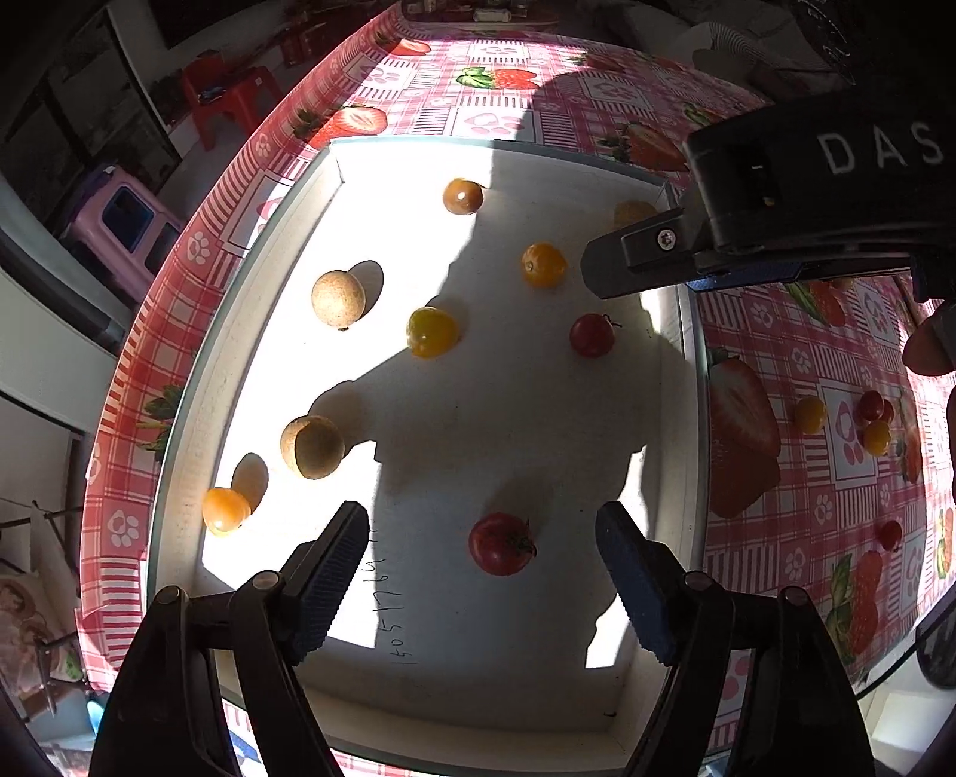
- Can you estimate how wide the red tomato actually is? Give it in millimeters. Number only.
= 23
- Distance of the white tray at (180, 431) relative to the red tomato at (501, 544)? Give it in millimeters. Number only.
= 139
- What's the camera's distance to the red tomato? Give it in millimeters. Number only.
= 120
